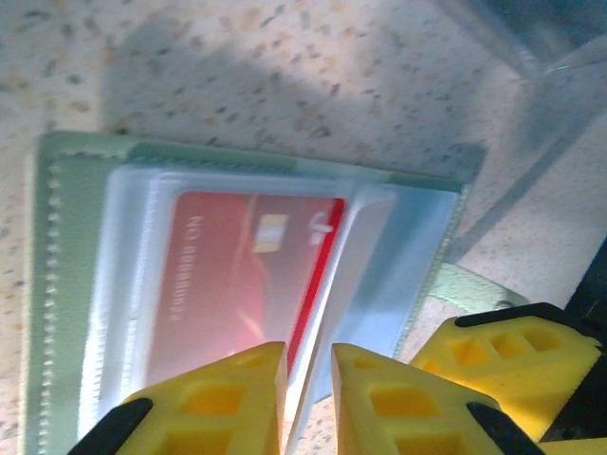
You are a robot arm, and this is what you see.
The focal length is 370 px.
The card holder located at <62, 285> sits 78 mm from the camera.
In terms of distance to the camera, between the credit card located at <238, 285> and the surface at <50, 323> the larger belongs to the credit card located at <238, 285>.
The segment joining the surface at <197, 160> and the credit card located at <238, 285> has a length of 38 mm.
